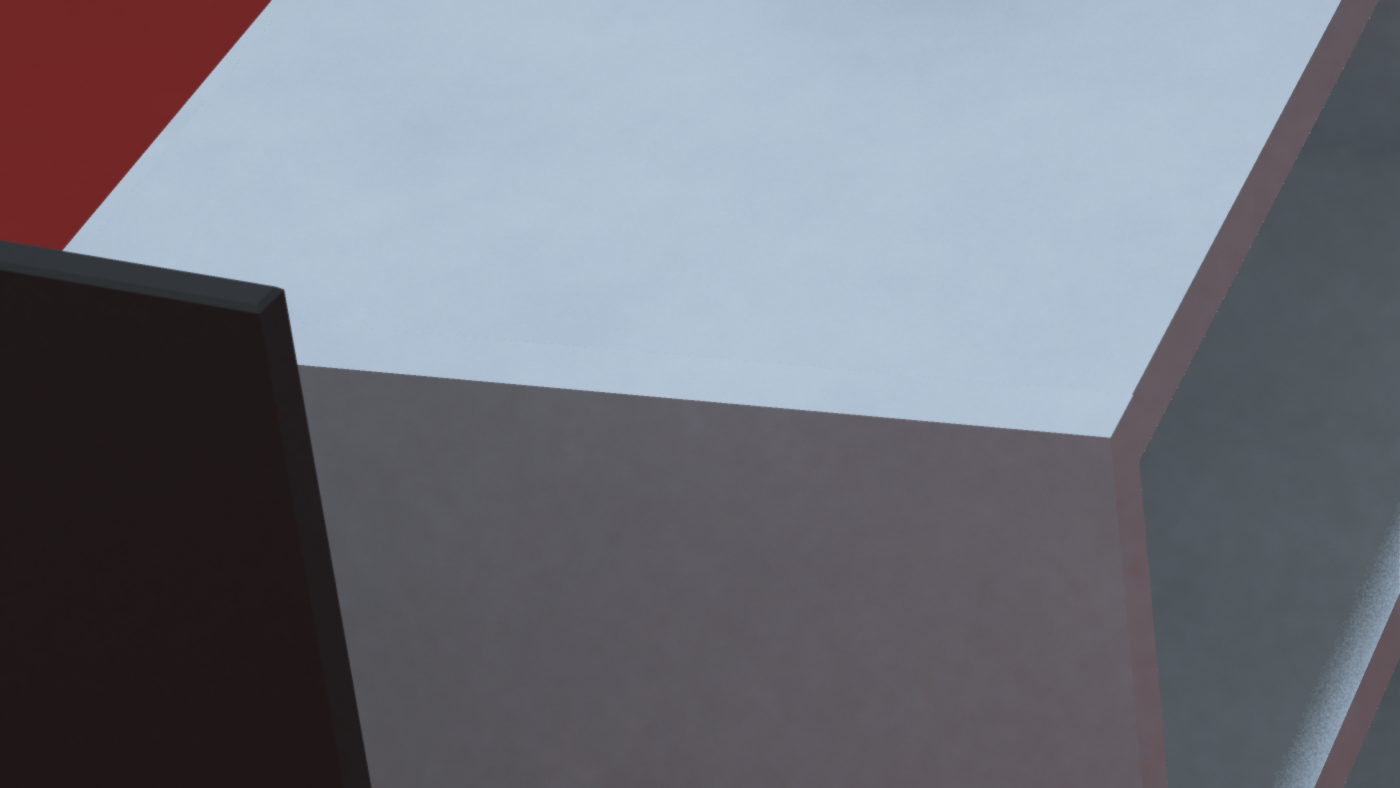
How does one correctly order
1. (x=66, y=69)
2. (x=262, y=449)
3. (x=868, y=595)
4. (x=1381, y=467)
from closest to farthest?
1. (x=262, y=449)
2. (x=868, y=595)
3. (x=1381, y=467)
4. (x=66, y=69)

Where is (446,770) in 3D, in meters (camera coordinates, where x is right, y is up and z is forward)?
(-0.051, -0.076, 1.182)

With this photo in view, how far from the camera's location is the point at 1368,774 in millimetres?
1529

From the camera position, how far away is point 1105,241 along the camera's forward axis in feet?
3.757

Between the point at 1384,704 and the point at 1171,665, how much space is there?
26.8 cm

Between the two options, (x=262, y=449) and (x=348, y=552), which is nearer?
(x=262, y=449)

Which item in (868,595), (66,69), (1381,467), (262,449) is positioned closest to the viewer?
(262,449)

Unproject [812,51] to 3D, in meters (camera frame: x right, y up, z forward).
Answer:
(0.024, 0.072, 1.226)

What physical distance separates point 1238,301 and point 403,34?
269 mm

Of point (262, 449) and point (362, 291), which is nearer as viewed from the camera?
point (262, 449)

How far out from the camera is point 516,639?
3.796ft

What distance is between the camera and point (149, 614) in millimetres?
997

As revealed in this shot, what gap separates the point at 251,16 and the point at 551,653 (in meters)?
0.879

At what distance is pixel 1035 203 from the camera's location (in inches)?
45.71

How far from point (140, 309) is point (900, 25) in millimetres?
309

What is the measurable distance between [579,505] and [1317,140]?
40.9 cm

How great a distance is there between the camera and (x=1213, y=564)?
52.46 inches

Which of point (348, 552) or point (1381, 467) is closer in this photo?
point (348, 552)

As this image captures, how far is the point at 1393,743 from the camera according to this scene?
1539 mm

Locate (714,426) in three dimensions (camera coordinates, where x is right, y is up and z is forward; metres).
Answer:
(0.003, -0.006, 1.112)

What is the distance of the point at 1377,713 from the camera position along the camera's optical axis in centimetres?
155.2

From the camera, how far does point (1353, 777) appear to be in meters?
1.529

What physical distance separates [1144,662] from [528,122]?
0.617ft
